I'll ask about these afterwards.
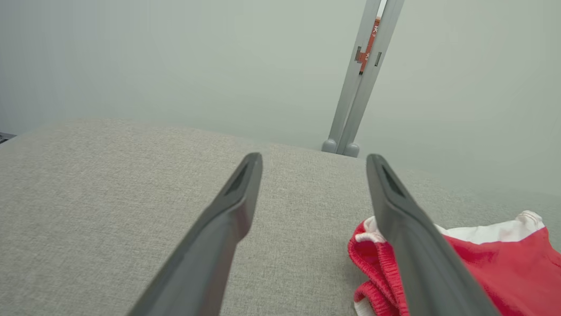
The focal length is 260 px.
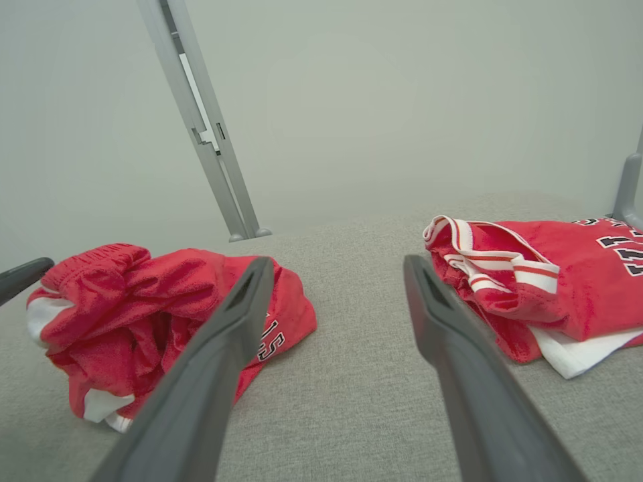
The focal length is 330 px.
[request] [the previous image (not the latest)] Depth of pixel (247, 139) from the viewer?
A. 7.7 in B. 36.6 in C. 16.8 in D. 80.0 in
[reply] C.
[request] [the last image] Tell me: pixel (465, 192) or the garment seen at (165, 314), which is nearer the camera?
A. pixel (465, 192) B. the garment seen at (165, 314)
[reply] B.
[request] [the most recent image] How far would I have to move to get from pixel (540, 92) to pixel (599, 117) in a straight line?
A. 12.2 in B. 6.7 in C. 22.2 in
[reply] B.
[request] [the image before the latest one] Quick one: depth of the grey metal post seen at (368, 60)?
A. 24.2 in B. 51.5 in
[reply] A.
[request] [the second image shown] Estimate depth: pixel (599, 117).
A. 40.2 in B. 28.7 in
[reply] B.
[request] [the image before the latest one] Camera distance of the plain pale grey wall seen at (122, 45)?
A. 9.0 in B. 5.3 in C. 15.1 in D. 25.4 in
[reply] D.
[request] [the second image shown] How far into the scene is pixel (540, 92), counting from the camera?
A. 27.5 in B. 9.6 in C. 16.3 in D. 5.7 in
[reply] A.
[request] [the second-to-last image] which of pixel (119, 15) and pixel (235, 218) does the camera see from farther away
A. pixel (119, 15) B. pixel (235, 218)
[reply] A.
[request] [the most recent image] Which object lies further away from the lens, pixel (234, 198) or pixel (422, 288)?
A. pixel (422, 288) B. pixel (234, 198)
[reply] B.
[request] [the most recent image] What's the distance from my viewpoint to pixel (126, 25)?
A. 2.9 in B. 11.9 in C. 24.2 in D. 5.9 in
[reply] C.
